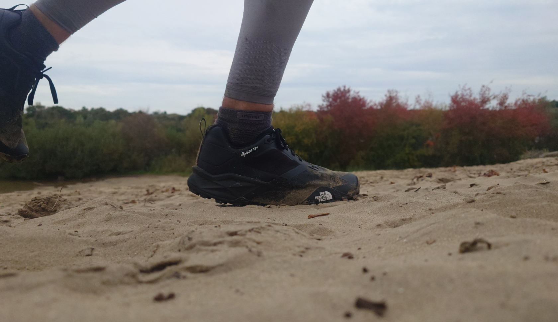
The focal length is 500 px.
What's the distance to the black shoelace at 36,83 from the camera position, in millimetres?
801mm
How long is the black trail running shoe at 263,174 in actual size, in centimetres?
28.4cm
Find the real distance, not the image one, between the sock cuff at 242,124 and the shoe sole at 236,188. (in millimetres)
111mm
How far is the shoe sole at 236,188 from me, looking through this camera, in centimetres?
86.0cm
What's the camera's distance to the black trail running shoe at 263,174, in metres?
0.863m
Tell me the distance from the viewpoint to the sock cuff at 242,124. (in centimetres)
85.0cm
